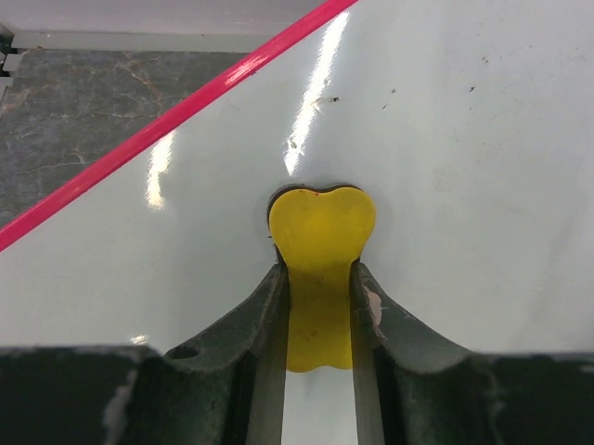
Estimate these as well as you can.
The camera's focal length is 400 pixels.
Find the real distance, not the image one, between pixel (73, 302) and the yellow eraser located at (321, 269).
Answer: roughly 8.7 cm
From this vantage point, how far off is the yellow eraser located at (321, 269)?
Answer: roughly 13.6 cm
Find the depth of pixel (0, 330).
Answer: roughly 14.4 cm
